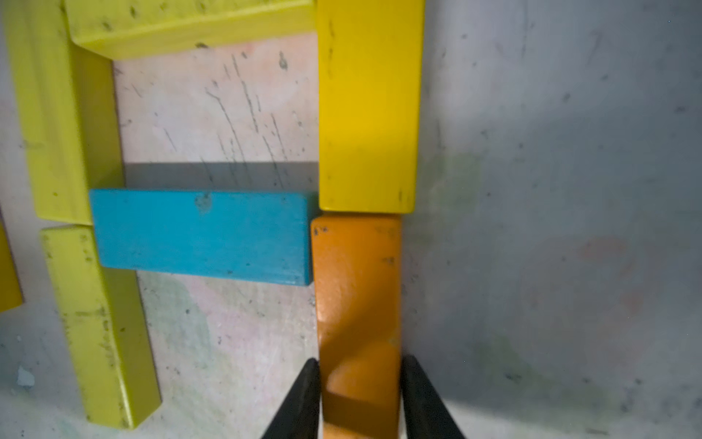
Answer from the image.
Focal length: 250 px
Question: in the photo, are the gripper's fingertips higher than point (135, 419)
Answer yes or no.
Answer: Yes.

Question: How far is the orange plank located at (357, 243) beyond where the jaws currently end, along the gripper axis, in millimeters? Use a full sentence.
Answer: Depth-wise, along the approach, the orange plank located at (357, 243) lies in front of the fingers by 5 mm.

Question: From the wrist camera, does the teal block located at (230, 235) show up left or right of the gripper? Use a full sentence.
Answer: Measured against the claw, the teal block located at (230, 235) lies left.

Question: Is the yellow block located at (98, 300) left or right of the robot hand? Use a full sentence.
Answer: The yellow block located at (98, 300) is positioned to the gripper's left.

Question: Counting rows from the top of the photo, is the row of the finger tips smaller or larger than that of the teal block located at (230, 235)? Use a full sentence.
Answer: The row number is larger for the finger tips.

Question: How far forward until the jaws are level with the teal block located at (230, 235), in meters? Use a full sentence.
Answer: The forward distance from the fingertips along the approach axis to the teal block located at (230, 235) is 0.015 m.

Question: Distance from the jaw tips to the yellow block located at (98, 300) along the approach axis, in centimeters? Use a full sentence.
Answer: The gripper's remaining advance to be level with the yellow block located at (98, 300) is 2.0 cm.

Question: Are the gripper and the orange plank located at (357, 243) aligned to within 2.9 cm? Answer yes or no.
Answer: No.

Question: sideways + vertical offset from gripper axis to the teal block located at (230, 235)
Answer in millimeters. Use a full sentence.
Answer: To center the teal block located at (230, 235) on the tool axis, the gripper moves 45 mm left and 46 mm up.

